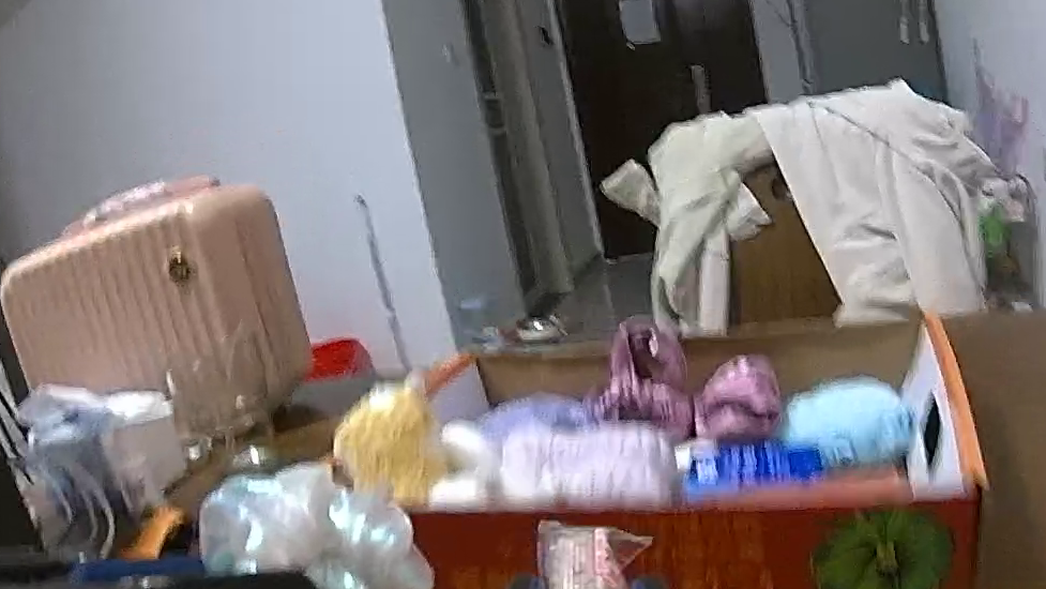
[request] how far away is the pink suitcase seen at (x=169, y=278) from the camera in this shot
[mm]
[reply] 646 millimeters.
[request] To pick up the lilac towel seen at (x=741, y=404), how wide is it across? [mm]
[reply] 50 millimeters.
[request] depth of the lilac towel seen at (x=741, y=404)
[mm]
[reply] 456 millimeters.
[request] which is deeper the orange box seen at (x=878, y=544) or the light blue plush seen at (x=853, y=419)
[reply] The light blue plush.
